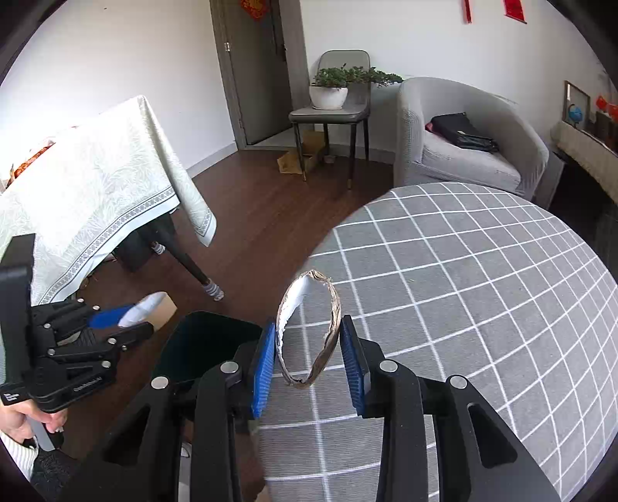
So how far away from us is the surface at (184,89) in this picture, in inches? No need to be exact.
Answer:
53 in
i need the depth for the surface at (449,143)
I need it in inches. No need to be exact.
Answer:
33 in
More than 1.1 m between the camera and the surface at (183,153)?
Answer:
Yes
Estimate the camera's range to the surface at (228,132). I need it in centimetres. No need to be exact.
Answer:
193 cm
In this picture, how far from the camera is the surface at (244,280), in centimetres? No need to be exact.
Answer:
89 cm
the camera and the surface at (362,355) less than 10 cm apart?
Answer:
Yes
